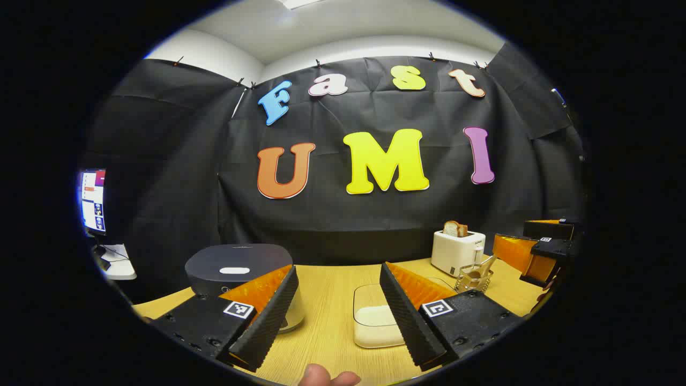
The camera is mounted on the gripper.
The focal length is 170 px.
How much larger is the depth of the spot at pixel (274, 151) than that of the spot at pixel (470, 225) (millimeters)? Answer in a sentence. I'd say 208 mm.
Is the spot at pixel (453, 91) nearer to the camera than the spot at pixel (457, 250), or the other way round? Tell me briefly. The spot at pixel (457, 250), it seems.
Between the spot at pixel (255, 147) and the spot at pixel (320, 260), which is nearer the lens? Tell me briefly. the spot at pixel (320, 260)
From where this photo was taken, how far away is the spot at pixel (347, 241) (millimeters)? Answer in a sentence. I'd say 683 mm.
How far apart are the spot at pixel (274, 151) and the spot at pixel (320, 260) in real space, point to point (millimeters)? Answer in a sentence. I get 629 mm.
